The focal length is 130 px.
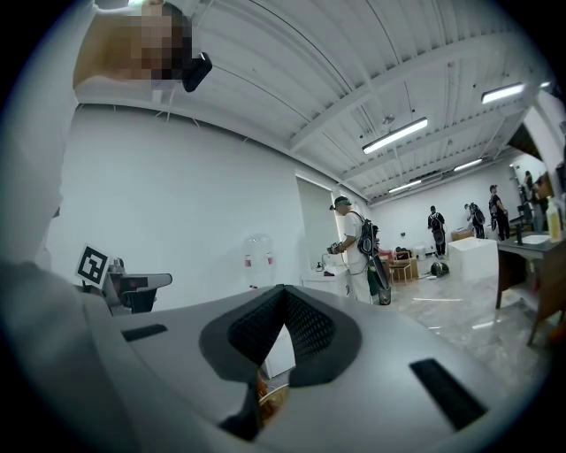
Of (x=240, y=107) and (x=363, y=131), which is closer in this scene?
(x=240, y=107)

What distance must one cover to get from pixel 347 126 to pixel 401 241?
4872 mm

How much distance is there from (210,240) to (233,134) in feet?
4.897

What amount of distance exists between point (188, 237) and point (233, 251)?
447 mm

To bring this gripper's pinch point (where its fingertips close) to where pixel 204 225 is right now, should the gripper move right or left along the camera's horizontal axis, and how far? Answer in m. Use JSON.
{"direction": "left", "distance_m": 0.747}

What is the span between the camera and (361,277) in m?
1.456

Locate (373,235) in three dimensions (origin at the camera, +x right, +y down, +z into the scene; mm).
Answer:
(1047, 164, 1391)

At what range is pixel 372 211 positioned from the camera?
5.021 m

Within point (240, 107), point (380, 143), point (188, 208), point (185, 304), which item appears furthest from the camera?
point (380, 143)

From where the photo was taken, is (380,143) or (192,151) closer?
(192,151)

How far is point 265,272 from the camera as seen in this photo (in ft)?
3.589

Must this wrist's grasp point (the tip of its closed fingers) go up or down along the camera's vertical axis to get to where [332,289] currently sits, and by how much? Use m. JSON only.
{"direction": "down", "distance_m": 0.736}

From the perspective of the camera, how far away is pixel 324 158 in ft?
8.771

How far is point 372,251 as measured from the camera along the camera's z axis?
52.23 inches

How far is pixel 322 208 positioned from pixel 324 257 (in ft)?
4.165

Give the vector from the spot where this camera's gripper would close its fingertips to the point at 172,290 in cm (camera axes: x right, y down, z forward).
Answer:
(-89.8, 50.6, 71.5)

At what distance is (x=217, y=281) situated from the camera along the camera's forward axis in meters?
1.087

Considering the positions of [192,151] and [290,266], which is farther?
[290,266]

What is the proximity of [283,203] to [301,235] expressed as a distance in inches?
21.83

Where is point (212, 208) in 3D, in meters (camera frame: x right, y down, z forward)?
(-0.720, -0.136, 1.239)

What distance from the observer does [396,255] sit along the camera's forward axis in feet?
9.334

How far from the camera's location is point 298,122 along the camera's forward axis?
1.730 m

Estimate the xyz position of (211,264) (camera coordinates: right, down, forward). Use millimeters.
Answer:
(-664, 386, 1099)

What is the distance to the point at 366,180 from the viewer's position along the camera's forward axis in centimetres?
372.8

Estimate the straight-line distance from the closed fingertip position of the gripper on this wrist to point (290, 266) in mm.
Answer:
1673

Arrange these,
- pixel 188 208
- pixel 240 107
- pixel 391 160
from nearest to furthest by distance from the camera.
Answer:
pixel 188 208 → pixel 240 107 → pixel 391 160

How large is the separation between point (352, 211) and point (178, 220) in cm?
188.4
